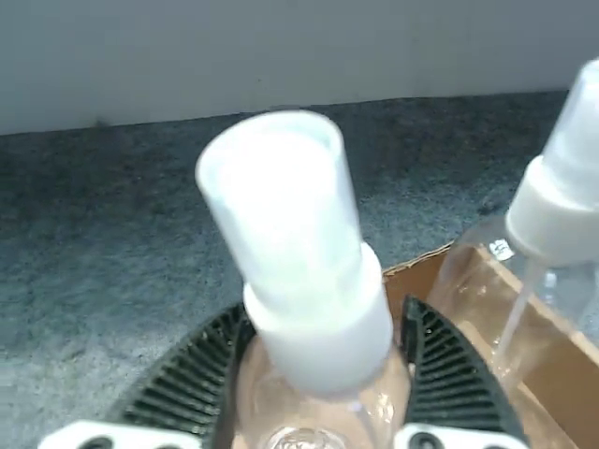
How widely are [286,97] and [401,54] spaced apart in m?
0.089

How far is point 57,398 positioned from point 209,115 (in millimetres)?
209

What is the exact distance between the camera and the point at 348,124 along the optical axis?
0.315 m

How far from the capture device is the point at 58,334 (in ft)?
0.654

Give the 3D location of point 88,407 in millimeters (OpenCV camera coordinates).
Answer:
(-94, 77, 178)

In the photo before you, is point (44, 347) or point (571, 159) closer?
point (571, 159)

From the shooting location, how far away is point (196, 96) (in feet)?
0.990

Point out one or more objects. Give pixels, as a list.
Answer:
- capped bottle (294, 235)

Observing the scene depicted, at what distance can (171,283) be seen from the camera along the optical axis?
220 mm

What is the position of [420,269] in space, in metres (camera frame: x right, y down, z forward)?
(0.048, 0.020, 0.185)

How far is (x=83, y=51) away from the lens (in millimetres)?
265

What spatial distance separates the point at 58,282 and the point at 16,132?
0.143 m

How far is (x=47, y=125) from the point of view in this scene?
29.6cm

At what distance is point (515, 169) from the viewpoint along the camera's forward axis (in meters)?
0.287

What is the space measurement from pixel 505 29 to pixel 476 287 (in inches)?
10.35

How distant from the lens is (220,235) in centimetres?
24.3

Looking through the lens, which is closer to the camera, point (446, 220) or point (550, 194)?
point (550, 194)

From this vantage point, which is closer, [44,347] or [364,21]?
[44,347]
